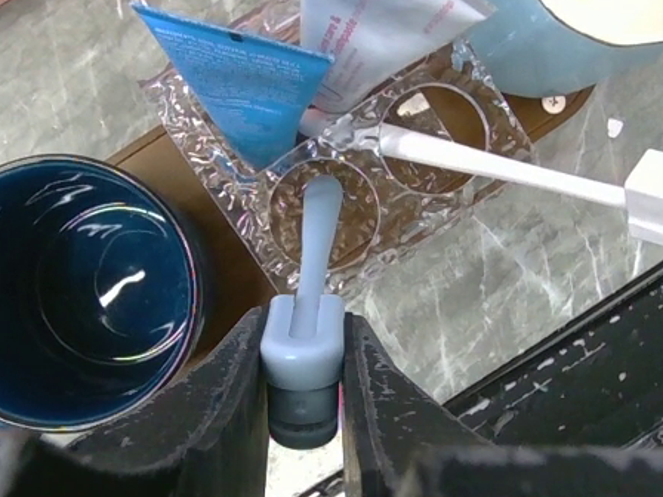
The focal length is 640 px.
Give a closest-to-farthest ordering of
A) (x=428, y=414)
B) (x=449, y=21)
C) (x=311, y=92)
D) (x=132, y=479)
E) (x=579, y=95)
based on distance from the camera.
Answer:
(x=132, y=479) < (x=428, y=414) < (x=449, y=21) < (x=311, y=92) < (x=579, y=95)

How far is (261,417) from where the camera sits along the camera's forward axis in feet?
0.343

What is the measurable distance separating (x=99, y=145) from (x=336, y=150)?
0.154m

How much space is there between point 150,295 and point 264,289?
0.051 meters

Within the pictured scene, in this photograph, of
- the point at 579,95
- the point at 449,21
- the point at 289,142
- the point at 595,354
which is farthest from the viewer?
the point at 595,354

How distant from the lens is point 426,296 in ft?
1.062

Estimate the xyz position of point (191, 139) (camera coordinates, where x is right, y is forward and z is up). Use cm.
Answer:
(-4.6, 21.0, 3.6)

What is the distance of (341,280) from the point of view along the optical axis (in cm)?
21.5

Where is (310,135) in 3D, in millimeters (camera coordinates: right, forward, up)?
(-7, 215, 38)

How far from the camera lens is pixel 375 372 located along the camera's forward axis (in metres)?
0.103

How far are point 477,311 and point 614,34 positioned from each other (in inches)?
6.63

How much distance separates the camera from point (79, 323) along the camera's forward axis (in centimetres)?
27.8

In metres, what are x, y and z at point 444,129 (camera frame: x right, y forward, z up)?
(0.039, 0.219, 0.041)

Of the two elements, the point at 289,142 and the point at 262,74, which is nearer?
the point at 262,74

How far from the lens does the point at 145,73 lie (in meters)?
0.316

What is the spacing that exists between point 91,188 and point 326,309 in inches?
5.50

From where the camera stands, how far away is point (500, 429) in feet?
1.066

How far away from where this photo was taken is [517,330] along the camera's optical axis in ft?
1.069

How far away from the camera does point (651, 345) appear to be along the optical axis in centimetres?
32.8

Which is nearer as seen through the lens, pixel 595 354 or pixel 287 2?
pixel 287 2

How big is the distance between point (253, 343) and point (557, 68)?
157 millimetres

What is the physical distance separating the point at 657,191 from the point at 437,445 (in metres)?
0.112

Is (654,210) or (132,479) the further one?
(654,210)
